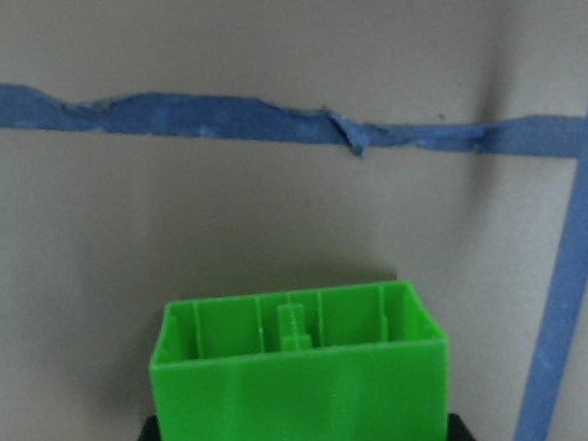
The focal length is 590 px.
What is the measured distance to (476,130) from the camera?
0.15 metres

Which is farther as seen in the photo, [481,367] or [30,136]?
[481,367]

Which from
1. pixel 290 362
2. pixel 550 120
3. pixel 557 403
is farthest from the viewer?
pixel 557 403

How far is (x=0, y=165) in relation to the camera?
13.9 centimetres

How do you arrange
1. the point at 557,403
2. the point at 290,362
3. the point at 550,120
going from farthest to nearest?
the point at 557,403, the point at 550,120, the point at 290,362

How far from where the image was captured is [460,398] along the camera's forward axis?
169 millimetres

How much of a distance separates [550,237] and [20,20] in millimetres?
141

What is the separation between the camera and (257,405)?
12.4cm

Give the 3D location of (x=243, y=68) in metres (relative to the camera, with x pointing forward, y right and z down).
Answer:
(0.138, -0.012, -0.036)

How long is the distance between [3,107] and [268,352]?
0.09 meters

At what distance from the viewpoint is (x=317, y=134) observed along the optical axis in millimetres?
144

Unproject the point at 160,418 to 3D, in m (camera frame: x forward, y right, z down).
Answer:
(0.123, -0.029, 0.042)

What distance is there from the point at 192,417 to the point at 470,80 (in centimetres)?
10.1

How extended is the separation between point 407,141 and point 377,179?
0.01 metres

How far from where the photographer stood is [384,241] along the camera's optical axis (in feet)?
0.50

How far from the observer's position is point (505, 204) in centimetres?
15.3

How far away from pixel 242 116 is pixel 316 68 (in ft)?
0.07

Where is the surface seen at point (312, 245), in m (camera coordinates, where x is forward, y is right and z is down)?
(0.152, 0.005, 0.006)

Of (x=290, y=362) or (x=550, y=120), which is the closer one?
(x=290, y=362)

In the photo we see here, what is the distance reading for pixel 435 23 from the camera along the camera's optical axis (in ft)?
0.46

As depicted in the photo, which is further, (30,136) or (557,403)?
(557,403)

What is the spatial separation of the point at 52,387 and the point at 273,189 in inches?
3.25

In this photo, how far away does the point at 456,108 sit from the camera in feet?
0.48
